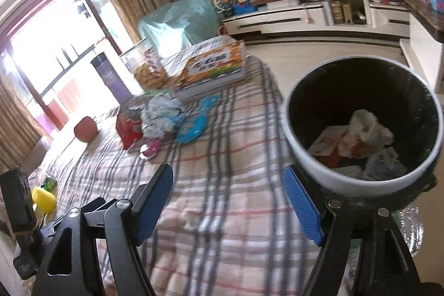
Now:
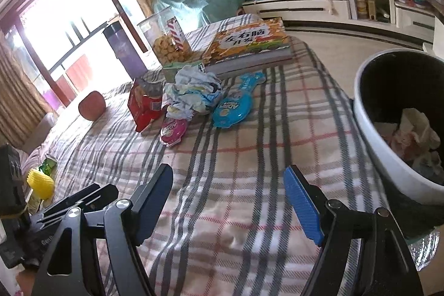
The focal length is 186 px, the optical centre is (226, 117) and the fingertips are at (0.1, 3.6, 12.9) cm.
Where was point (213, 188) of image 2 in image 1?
[176, 188]
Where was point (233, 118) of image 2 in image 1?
[190, 134]
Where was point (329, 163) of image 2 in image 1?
[256, 164]
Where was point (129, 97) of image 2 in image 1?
[116, 121]
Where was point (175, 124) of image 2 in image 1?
[151, 142]
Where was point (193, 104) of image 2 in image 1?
[163, 126]
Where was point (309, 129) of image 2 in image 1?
[244, 139]
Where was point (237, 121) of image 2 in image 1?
[193, 136]
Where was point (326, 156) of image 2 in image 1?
[255, 159]
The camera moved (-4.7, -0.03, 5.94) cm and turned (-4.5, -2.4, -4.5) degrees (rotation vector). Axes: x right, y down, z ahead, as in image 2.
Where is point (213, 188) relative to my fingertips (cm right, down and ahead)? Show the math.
Same point in image 1: (176, 188)
Lens distortion: too large to triangulate
Estimated depth ≈ 16.9 cm
Right of the camera ≈ -1.3 cm
Down from the camera ≈ 6.8 cm
From the fingertips = (right, down, depth) - fingertips = (-1.3, 6.8, 16.9) - (0.1, 3.6, 12.9) = (-1.4, 3.2, 4.0) cm
Between the fingers? no
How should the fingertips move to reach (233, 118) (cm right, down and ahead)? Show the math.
Same point in image 1: (190, 134)
Lens distortion: small
Without the rotation = (190, 134) rotated by (4.5, 2.4, 4.5) degrees = (197, 117)
Shift in x = 197 - 233 = -36 px
Pixels from centre = 197 - 226 = -29 px
Depth = (focal length · move right - pixels from centre · move ahead) / shift = (186 · (-4.7) - (-29) · 5.94) / (-36) = (-874.2 - (-172.26)) / (-36) = -701.94 / (-36) = 19.5 cm
Right of the camera = (x - centre x) · depth / focal length = (233 - 226) · 19.5 / 186 = 0.7 cm
Down from the camera = (y - centre y) · depth / focal length = (118 - 117) · 19.5 / 186 = 0.1 cm
From the fingertips = (right, down, depth) - fingertips = (0.7, 0.1, 19.5) - (0.1, 3.6, 12.9) = (0.6, -3.5, 6.6) cm
Between the fingers? no
